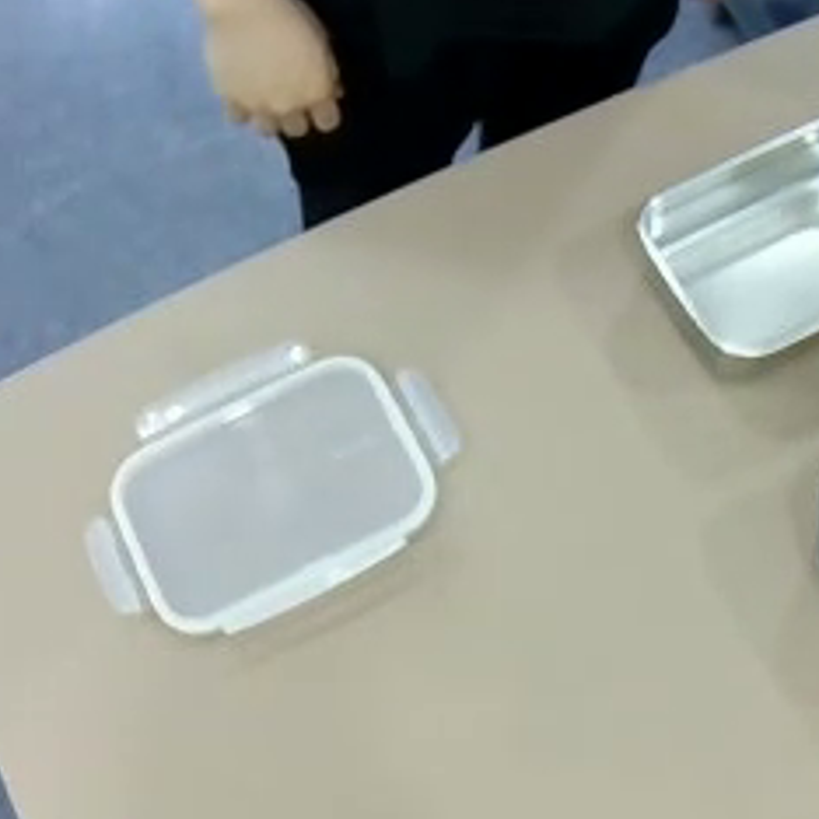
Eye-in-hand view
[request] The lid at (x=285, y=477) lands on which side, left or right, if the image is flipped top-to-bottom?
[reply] Left
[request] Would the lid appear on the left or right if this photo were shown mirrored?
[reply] Right
